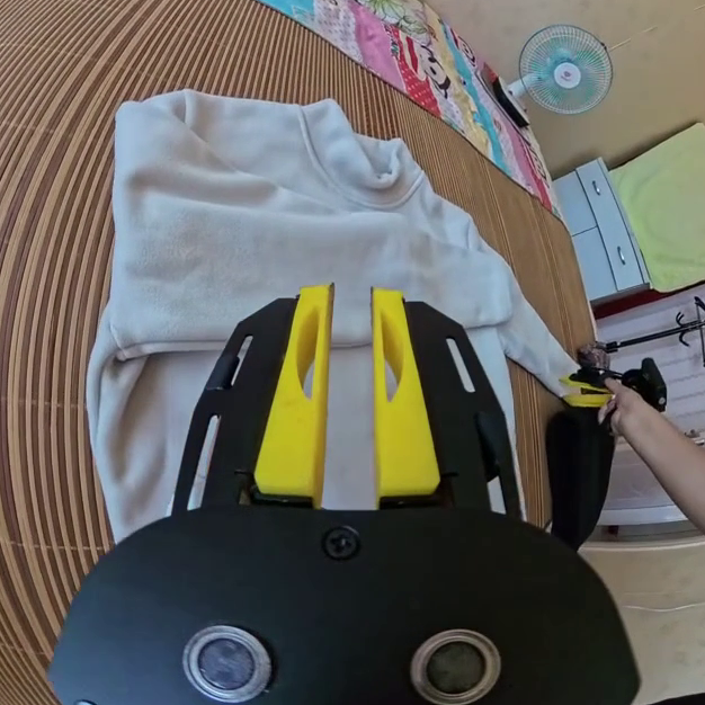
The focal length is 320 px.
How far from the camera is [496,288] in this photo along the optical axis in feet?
1.44

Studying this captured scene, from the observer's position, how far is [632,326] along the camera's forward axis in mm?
1757

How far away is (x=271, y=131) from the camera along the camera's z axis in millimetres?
247

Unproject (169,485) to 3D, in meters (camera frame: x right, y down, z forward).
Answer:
(-0.118, 0.092, 0.182)

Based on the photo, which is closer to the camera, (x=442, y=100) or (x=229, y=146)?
(x=229, y=146)

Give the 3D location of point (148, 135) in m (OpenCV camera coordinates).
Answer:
(-0.148, -0.146, 0.160)

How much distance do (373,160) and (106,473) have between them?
1.285ft

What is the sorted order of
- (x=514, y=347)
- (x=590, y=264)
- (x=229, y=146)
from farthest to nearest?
(x=590, y=264) > (x=514, y=347) > (x=229, y=146)

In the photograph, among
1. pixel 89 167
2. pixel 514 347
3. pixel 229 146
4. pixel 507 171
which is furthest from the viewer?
pixel 507 171

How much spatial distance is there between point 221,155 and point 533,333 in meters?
0.57

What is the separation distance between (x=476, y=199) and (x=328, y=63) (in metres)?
0.39

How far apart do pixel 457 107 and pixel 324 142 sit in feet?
2.05

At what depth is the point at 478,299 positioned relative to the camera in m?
0.41

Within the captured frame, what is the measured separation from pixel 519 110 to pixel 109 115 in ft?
4.79

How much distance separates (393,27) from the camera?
52.4 cm

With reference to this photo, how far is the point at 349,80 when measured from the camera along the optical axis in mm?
372

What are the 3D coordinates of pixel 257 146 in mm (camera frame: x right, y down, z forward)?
(-89, -183, 240)

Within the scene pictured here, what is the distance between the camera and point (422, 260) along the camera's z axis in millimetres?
342

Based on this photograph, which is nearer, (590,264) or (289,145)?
(289,145)

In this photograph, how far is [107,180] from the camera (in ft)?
0.55

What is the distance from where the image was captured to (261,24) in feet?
0.87

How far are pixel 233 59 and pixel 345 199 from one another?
0.721 ft
